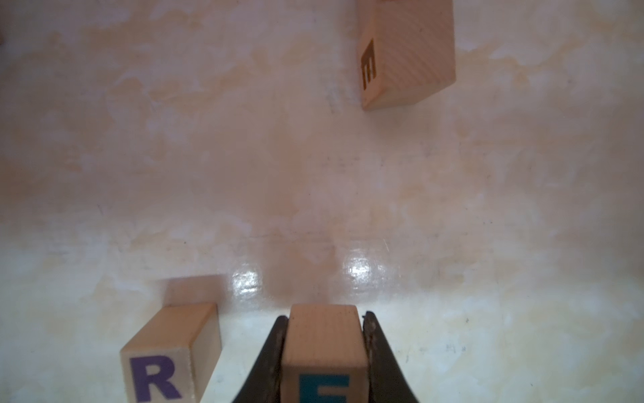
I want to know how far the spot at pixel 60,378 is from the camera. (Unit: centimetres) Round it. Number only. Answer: 12
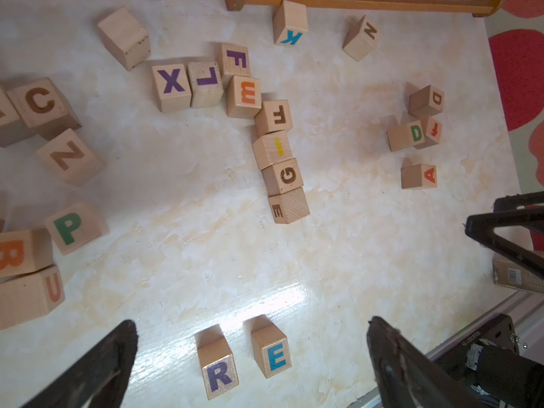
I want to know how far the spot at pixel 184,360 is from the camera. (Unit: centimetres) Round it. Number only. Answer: 22
